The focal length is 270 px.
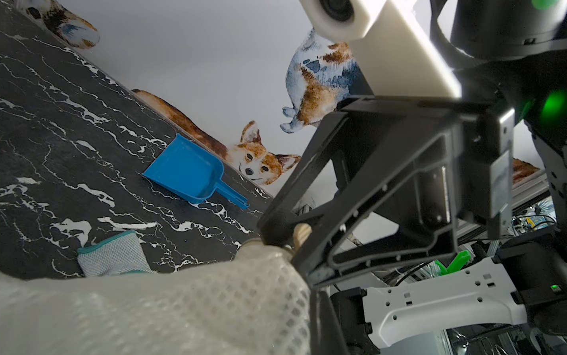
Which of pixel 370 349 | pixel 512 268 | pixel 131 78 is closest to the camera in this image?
pixel 512 268

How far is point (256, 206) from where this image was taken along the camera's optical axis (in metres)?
0.610

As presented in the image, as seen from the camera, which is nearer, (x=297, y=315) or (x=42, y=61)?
(x=297, y=315)

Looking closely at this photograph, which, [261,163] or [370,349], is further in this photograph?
[261,163]

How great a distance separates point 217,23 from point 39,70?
0.296m

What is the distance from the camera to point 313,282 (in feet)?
0.408

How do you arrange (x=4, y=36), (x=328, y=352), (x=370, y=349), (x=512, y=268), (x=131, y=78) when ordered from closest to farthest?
(x=328, y=352)
(x=512, y=268)
(x=370, y=349)
(x=4, y=36)
(x=131, y=78)

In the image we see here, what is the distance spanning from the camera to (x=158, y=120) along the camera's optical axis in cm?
56.5

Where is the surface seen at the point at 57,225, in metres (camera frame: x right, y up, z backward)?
(-0.280, -0.054, -0.371)

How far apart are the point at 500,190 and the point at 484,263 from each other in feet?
0.955

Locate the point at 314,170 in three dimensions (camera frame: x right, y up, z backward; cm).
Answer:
(2.0, 0.4, -16.1)

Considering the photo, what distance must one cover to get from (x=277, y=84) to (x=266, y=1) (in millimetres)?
143

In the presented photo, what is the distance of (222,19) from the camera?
0.497m

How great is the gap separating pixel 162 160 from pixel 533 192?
75.8 centimetres

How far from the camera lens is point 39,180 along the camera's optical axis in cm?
38.5

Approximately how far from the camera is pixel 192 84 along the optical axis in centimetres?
58.6

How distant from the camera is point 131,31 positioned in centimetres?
54.4

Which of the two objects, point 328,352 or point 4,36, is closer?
point 328,352

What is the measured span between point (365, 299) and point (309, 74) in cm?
39.4

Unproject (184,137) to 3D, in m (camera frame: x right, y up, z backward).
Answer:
(-0.199, 0.079, -0.564)

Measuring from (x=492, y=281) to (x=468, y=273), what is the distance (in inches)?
1.13

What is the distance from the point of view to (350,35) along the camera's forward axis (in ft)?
0.383

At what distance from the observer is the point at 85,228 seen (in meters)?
0.388
